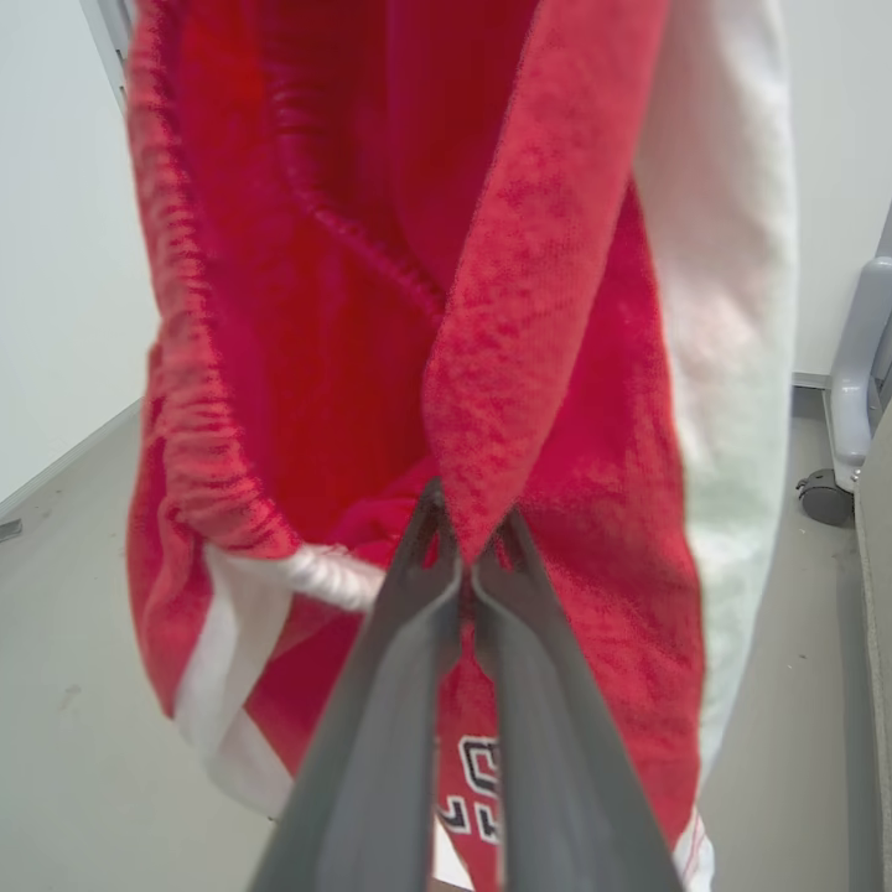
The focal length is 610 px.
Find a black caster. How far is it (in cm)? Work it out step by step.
Location: (822, 497)
Edges: (807, 477), (845, 525)
Apparent size = sqrt((845 - 807)**2 + (525 - 477)**2) = 61 px
Real size ~ 6.5 cm
Distance = focal length * real size / apparent size = 610 * 6.5 / 61 = 65.0 cm
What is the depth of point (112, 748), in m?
0.568
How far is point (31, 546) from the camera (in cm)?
80.6
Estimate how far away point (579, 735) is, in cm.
6.1
